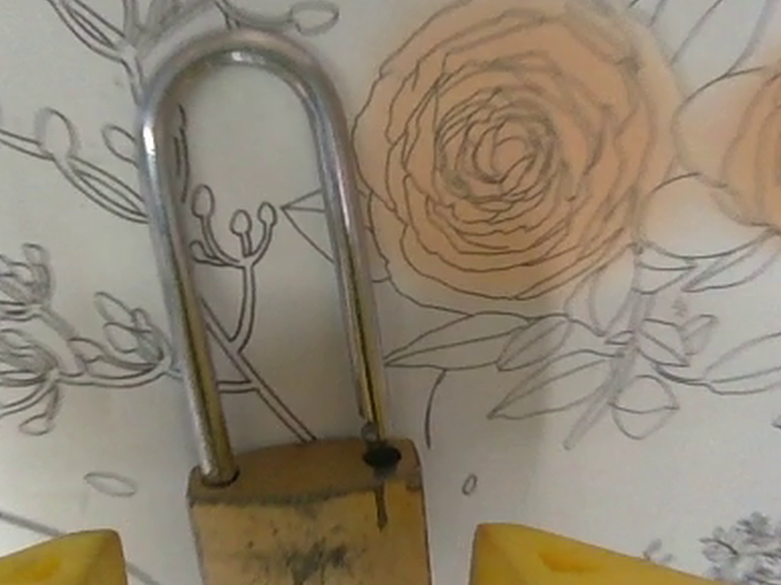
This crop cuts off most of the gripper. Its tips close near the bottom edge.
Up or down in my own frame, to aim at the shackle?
up

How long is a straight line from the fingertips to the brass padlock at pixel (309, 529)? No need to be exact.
5mm

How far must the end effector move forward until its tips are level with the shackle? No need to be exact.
22mm

